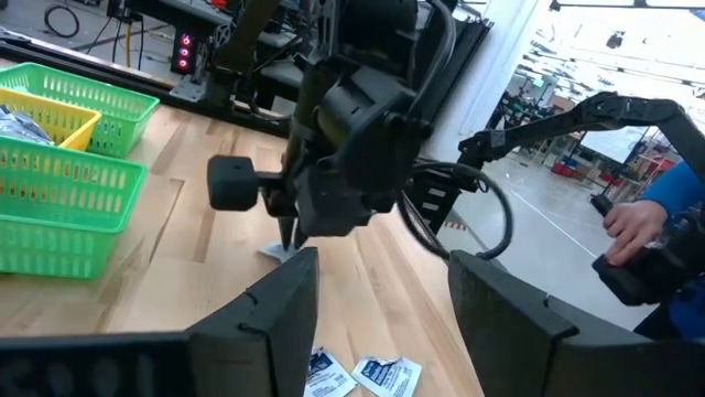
[request] Vertical offset of the white packet located at x=388, y=376 w.r.t. gripper axis, tool frame. (in centimetres)
[reply] down: 18.0 cm
[request] How far forward is the white packet located at x=388, y=376, measured from the fingertips along where the gripper points? (in centimetres)
[reply] ~13.0 cm
[request] In your own frame, how far and which ways do you need to move to touch the yellow bin located at x=67, y=121? (in centimetres)
[reply] left: 33.2 cm, then up: 0.5 cm, then forward: 30.2 cm
[request] how far is the hand from the green bin located at x=69, y=189 at the finger tips
(in centimetres)
[reply] ~34.2 cm
[request] Estimate the left/right move needed to align the gripper with the white packet located at x=388, y=376. (in centimetres)
[reply] right: 1.6 cm
